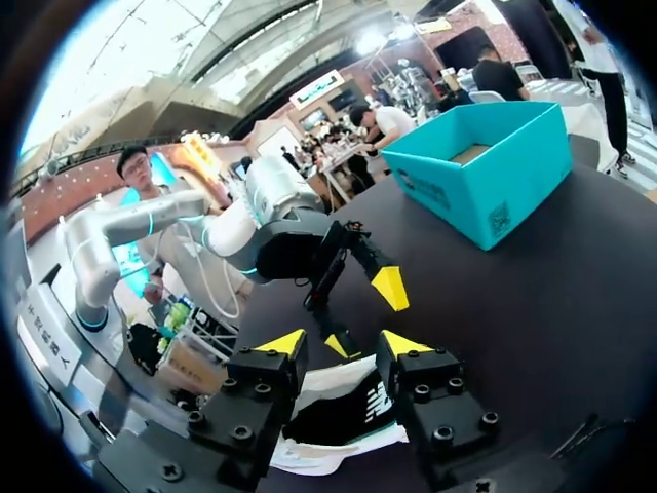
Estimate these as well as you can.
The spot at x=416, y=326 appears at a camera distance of 0.27 m.
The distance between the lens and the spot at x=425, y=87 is 3.32 m.
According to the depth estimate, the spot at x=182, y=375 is 1.31 m from the camera.
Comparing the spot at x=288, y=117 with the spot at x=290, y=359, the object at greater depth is the spot at x=288, y=117.
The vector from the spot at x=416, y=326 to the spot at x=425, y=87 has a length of 4.96 m.
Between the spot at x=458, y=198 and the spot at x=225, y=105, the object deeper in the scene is the spot at x=225, y=105.
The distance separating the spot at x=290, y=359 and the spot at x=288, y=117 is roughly 7.38 m.
